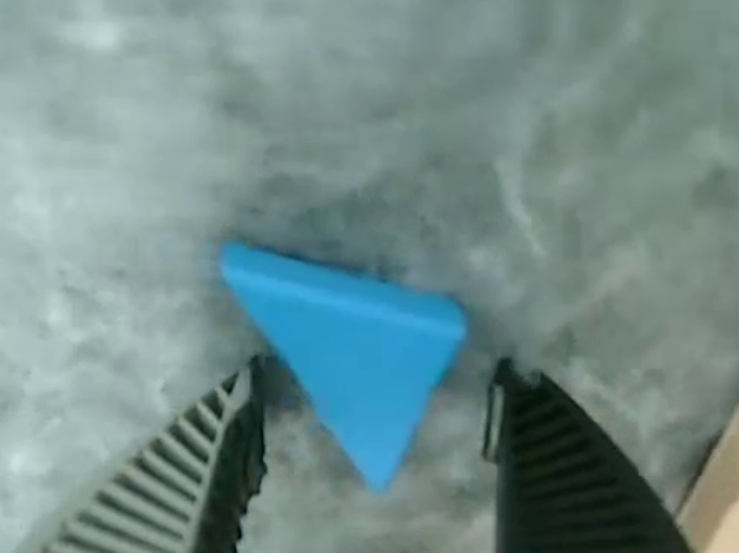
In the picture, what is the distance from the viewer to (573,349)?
120 millimetres

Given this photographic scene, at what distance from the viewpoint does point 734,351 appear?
0.398ft

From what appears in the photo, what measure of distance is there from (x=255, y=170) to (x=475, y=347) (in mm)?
44

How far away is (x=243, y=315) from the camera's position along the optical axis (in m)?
0.115

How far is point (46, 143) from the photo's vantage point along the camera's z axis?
10.0cm

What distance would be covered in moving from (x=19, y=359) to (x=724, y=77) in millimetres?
109

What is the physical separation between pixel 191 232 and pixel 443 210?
36 mm

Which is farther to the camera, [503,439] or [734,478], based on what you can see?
[734,478]

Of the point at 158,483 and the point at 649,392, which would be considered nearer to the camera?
the point at 158,483

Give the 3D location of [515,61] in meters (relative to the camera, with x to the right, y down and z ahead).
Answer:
(0.019, -0.027, 0.098)

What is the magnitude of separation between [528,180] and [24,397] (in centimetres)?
8.6

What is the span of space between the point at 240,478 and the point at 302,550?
1.54 inches

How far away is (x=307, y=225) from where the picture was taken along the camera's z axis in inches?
4.27

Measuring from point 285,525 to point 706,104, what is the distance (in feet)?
0.315

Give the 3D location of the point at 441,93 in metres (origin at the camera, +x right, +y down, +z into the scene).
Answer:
(0.009, -0.024, 0.100)

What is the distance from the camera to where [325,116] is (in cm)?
10.1

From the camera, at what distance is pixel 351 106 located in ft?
0.328

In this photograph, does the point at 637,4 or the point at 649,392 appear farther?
the point at 649,392

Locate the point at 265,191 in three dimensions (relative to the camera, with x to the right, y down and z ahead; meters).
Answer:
(-0.015, -0.012, 0.106)

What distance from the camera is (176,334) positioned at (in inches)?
4.58

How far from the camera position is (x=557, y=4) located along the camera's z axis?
0.312ft
